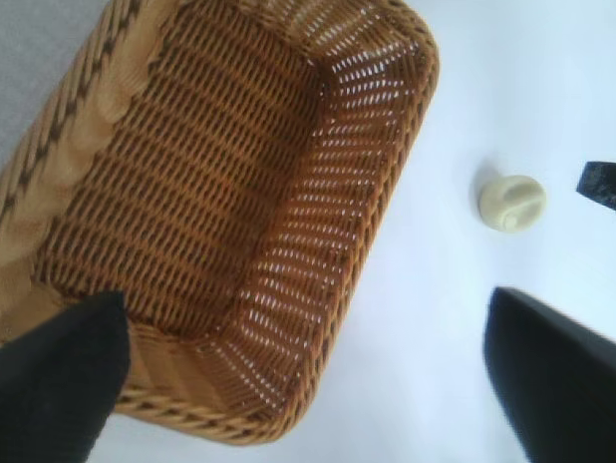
Q: From where this photo was taken, how far away is the spot at <216, 91>?
[A] 35 centimeters
[B] 58 centimeters
[C] 21 centimeters
A: A
Q: From where this photo was taken, how far away is the spot at <244, 182>?
[A] 36 centimeters
[B] 68 centimeters
A: A
Q: From where this photo was taken, how far away is the spot at <168, 431>?
[A] 35 centimeters
[B] 58 centimeters
A: A
Q: From where this photo was taken, how far away is the spot at <150, 82>?
[A] 54 centimeters
[B] 32 centimeters
A: B
Q: From where this photo was taken, how far away is the spot at <261, 189>?
[A] 25 centimeters
[B] 55 centimeters
[C] 81 centimeters
[D] 37 centimeters
A: D
Q: From where this photo was taken, how far away is the spot at <257, 297>?
[A] 123 centimeters
[B] 66 centimeters
[C] 19 centimeters
[D] 35 centimeters
A: D
